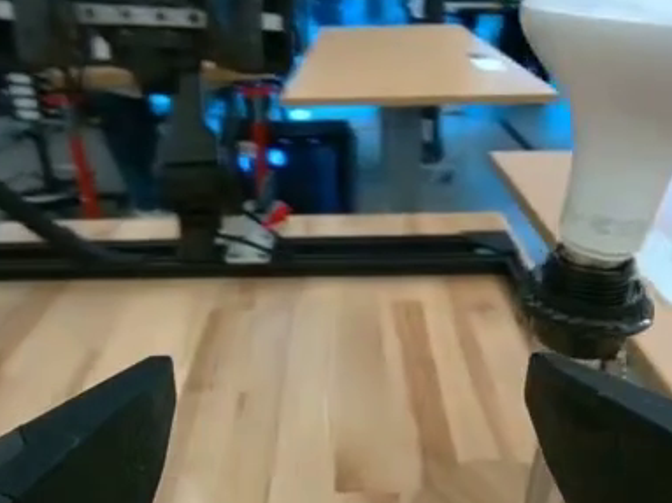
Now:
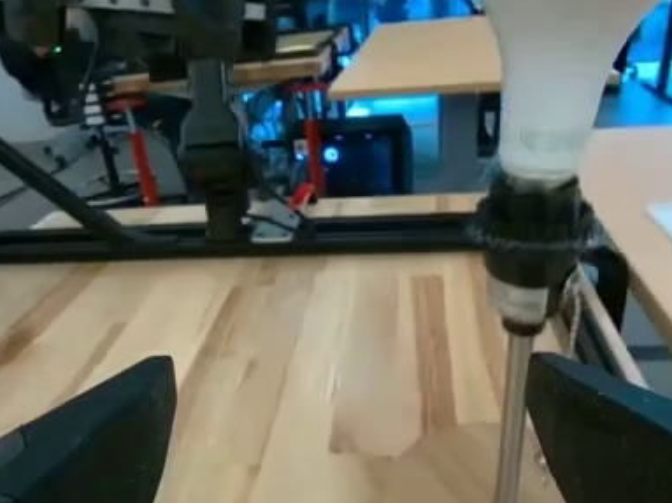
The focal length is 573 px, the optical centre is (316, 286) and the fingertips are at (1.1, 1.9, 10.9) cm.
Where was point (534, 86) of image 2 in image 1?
[607, 176]
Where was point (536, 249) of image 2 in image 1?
[591, 325]
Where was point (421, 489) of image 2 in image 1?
out of view
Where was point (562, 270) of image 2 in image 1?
[613, 345]
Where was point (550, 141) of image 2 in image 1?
[621, 227]
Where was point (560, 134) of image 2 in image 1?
[632, 221]
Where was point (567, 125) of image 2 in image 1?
[639, 214]
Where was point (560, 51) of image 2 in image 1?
[638, 148]
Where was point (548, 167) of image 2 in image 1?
[610, 249]
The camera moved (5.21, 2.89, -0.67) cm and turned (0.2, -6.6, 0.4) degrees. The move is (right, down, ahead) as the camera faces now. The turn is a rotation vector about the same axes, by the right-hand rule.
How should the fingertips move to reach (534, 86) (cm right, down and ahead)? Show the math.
Match in image 1: (607, 176)
Lens distortion: small
Without the rotation = (607, 176) rotated by (-0.2, 6.6, -0.4) degrees = (695, 168)
Shift in x = 695 - 534 = 161 px
Pixels from centre = 695 - 316 = 379 px
Depth = (focal length * move right - pixels from centre * move ahead) / shift = (573 * 5.21 - 379 * (-0.67)) / 161 = (2985.33 - (-253.93)) / 161 = 3239.26 / 161 = 20.1 cm
Right of the camera = (x - centre x) * depth / focal length = (534 - 316) * 20.1 / 573 = 7.6 cm
Down from the camera = (y - centre y) * depth / focal length = (86 - 286) * 20.1 / 573 = -7.0 cm
Offset = (right, down, depth) - fingertips = (7.6, -7.0, 20.1) - (1.1, 1.9, 10.9) = (6.5, -8.9, 9.2) cm
Between the fingers? no
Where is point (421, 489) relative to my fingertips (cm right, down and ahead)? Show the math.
Match in image 1: out of view, so can't triangulate
Depth: about 34.0 cm
Right of the camera: about 6.3 cm
Down from the camera: about 12.2 cm
Offset = (right, down, depth) - fingertips = (6.3, 12.2, 34.0) - (1.1, 1.9, 10.9) = (5.2, 10.3, 23.1) cm
Between the fingers? no
